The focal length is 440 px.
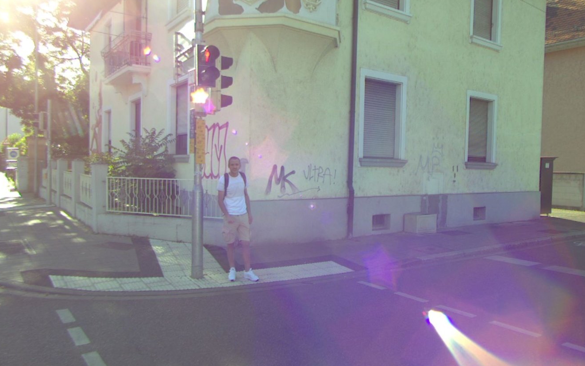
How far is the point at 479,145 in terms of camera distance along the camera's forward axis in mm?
12606

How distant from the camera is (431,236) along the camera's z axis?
970 centimetres

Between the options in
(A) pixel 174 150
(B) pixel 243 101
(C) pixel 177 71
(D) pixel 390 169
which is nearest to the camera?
(C) pixel 177 71

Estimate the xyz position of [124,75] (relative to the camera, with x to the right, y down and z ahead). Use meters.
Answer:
(-5.19, -3.17, 13.42)

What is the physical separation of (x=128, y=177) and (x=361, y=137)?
5.10 m

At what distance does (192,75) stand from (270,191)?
115 inches

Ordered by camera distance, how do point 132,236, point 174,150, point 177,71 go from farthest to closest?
1. point 174,150
2. point 132,236
3. point 177,71

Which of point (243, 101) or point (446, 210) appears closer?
point (243, 101)

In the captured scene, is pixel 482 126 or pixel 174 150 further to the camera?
pixel 482 126

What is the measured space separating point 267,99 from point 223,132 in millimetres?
1304

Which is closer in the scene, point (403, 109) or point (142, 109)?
point (403, 109)

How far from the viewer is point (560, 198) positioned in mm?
17927

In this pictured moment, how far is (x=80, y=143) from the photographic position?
82.5ft

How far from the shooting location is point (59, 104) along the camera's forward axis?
23.2 meters

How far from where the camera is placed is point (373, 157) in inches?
385

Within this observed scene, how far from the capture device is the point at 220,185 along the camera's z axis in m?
6.17

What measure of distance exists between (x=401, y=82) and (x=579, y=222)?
25.1 ft

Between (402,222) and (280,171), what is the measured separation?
365 cm

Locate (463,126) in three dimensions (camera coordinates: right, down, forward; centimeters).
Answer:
(459, -146, 1187)

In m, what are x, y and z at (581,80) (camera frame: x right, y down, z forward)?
(13.26, -4.52, 20.29)

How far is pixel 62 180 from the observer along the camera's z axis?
549 inches

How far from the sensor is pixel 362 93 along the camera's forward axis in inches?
378

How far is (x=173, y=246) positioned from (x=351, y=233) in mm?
3718
